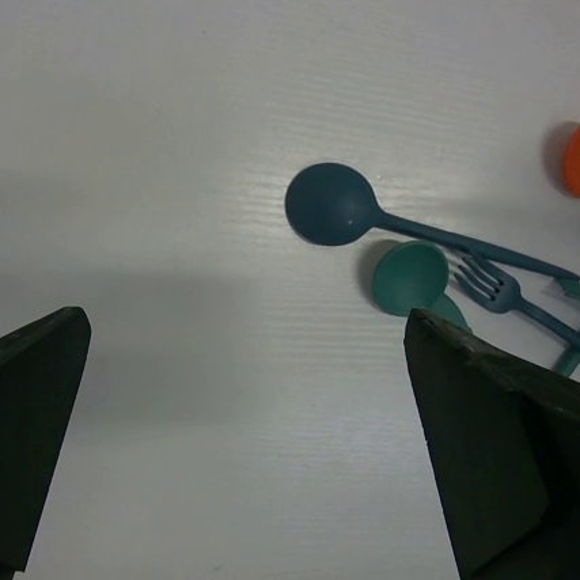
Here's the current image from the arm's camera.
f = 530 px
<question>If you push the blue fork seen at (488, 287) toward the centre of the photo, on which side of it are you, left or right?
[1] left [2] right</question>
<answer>[2] right</answer>
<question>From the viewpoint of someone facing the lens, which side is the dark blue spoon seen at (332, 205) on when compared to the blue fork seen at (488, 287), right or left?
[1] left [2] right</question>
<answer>[2] right</answer>
